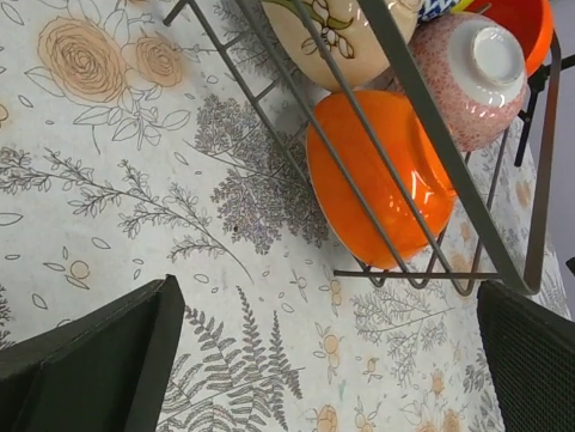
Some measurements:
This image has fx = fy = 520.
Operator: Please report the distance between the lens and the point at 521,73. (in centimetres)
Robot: I'd estimate 38.6 cm.
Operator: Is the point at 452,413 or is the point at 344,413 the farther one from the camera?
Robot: Probably the point at 452,413.
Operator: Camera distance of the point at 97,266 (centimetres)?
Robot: 21.2 cm.
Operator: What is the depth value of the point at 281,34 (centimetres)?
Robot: Roughly 30.0 cm from the viewpoint.
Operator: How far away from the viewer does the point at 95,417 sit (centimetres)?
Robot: Maybe 9.9 cm.
